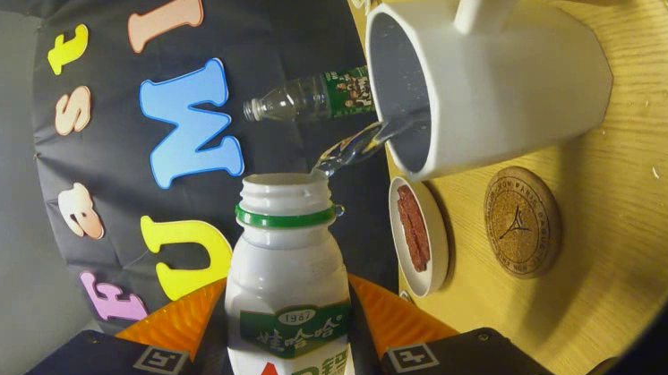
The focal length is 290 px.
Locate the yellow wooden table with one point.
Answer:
[633, 186]

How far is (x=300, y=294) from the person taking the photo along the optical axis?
104 millimetres

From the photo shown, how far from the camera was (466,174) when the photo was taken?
242 mm

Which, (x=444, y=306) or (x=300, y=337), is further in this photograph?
(x=444, y=306)

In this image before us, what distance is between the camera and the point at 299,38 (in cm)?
70.7

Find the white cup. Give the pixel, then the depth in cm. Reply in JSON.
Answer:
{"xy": [499, 88], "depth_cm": 7.2}

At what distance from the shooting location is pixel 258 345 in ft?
0.336

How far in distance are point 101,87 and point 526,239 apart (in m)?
1.191

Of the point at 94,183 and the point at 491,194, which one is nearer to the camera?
the point at 491,194

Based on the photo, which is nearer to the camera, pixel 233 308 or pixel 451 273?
pixel 233 308

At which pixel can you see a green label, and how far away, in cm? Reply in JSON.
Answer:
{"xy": [350, 93], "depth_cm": 31.4}

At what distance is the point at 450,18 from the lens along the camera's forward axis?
0.225 ft

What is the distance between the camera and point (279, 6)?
0.688 metres

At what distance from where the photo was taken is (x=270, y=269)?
0.343ft

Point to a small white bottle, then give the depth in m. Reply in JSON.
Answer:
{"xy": [288, 302], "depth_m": 0.102}

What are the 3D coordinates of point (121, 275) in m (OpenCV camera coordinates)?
(-0.772, 0.407, 0.845)

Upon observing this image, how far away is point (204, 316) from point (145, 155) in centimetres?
87.6

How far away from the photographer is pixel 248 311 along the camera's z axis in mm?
102

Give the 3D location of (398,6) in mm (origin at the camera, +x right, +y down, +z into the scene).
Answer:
(23, -63, 73)

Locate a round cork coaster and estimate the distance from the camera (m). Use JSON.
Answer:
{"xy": [522, 222], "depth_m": 0.159}

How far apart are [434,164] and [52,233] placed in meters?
1.553

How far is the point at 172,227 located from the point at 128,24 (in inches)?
33.31
